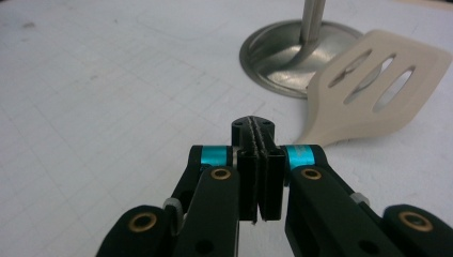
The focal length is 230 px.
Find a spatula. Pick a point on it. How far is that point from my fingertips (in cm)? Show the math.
Where the fingertips would meet: pixel (244, 141), depth ≈ 11.2 cm
Spatula: pixel (356, 109), depth ≈ 17.0 cm
Forward = object depth − fingertip depth = 17.0 − 11.2 = 5.8 cm
Right of the fingertips ≈ 8.7 cm
Down from the fingertips ≈ -2.0 cm
Total distance = √(forward² + right² + down²) = √(5.8² + 8.7² + (-2.0)²) = 10.6 cm
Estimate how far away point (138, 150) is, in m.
0.193
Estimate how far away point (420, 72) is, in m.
0.167
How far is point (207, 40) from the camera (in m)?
0.297
